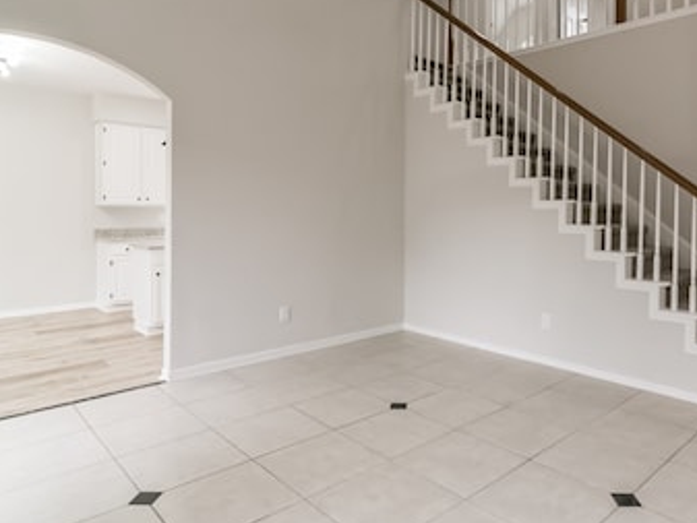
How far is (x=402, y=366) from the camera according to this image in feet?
14.3

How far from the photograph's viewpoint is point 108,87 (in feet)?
22.0

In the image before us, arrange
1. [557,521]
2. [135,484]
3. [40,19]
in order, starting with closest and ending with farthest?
[557,521]
[135,484]
[40,19]

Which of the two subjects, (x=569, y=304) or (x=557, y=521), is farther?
(x=569, y=304)

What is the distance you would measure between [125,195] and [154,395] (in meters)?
4.14

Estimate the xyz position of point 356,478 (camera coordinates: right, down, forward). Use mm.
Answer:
(79, 1061, 2700)

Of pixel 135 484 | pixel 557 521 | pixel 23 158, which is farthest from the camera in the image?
pixel 23 158

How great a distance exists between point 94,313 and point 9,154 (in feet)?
7.13

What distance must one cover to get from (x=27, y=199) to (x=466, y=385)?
19.3ft

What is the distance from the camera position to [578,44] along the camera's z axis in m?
4.64

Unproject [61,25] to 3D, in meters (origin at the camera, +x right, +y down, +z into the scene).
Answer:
(-1.85, -1.58, 3.46)

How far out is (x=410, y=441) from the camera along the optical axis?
305cm

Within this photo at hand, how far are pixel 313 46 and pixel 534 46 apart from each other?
249cm

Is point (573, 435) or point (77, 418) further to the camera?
point (77, 418)

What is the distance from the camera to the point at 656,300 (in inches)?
134

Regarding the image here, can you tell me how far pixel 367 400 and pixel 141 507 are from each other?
4.99ft

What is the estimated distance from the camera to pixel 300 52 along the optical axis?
14.8 feet

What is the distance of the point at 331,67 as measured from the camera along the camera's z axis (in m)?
4.72

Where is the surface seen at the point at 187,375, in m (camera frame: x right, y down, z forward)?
(-1.19, 0.84, 4.31)

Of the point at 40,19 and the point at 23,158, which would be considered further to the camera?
the point at 23,158

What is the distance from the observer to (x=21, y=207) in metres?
6.80

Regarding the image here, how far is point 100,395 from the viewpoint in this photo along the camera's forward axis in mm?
4093

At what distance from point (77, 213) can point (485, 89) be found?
18.0 feet
